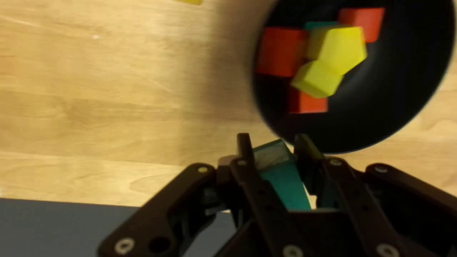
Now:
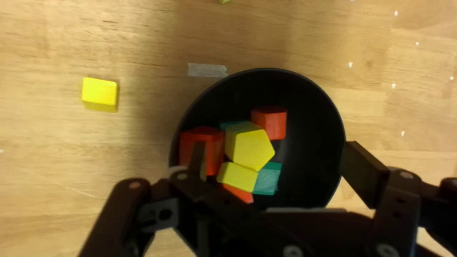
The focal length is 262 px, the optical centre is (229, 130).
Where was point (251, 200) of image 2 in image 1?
[325, 109]
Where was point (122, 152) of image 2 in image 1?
[202, 49]
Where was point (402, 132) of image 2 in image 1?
out of view
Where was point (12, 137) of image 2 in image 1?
[105, 24]
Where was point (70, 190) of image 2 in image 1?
[152, 83]
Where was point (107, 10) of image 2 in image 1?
out of view
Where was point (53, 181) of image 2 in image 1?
[138, 72]
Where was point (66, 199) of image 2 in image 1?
[148, 91]
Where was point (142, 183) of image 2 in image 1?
on the gripper
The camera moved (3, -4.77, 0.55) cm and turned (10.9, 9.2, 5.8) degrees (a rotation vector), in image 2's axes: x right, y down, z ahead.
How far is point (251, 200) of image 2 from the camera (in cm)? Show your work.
Match in image 1: (325, 109)
Lens distortion: small
With the camera's turn undone = (325, 109) rotated by (-10.9, -9.2, -5.8) degrees = (280, 152)
Parallax in y = 152 − 200 = -48 px
Pixels from centre = 152 − 130 = 22 px
Depth = (focal length × move down − pixels from centre × move ahead) / parallax = (262 × (-4.77) − 22 × 0.55) / (-48) = (-1249.74 − 12.1) / (-48) = -1261.84 / (-48) = 26.3 cm
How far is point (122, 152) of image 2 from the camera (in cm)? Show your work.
Match in image 1: (202, 49)
Lens distortion: small
With the camera's turn undone = (202, 49) rotated by (-10.9, -9.2, -5.8) degrees = (155, 105)
Parallax in y = 105 − 152 = -47 px
Pixels from centre = 105 − 130 = -25 px
Depth = (focal length × move down − pixels from centre × move ahead) / parallax = (262 × (-4.77) − (-25) × 0.55) / (-47) = (-1249.74 − (-13.75)) / (-47) = -1235.99 / (-47) = 26.3 cm
